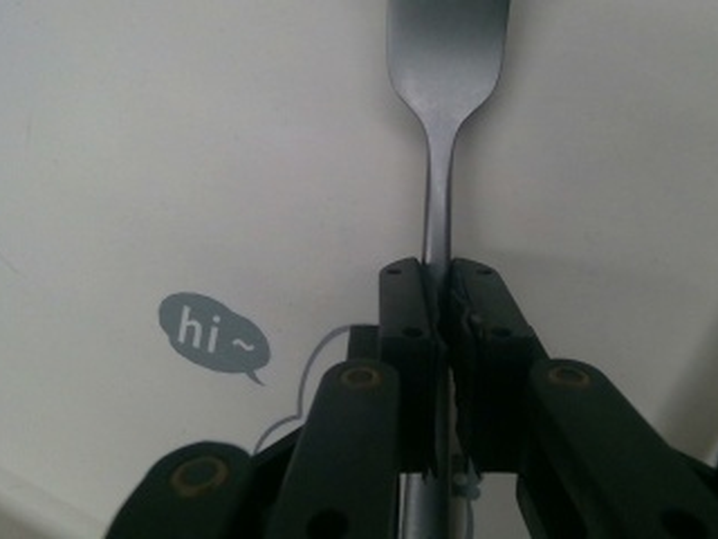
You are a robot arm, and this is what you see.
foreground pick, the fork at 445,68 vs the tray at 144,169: the fork
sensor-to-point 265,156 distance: 122 millimetres
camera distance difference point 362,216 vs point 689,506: 72 millimetres
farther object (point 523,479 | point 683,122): point 683,122
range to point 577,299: 108 millimetres
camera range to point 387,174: 115 millimetres
